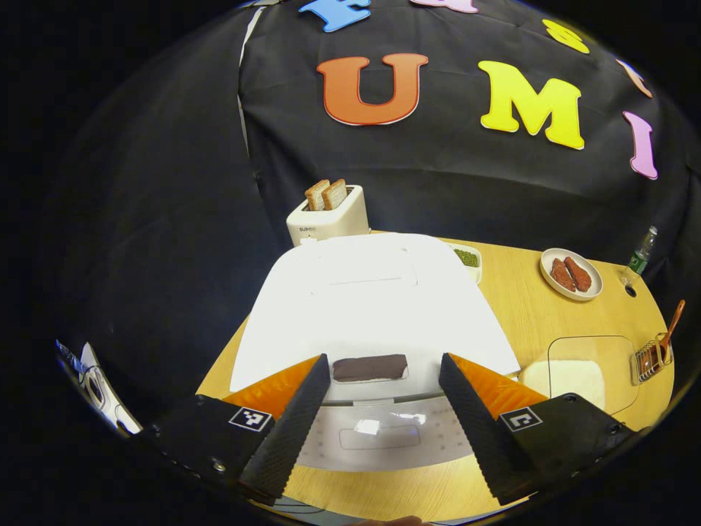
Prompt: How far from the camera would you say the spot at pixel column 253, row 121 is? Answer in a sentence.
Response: It's 540 millimeters away.

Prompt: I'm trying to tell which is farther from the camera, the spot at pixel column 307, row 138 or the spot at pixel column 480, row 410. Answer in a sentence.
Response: The spot at pixel column 307, row 138 is further away.

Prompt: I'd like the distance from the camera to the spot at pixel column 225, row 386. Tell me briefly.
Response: Roughly 284 millimeters from the viewpoint.

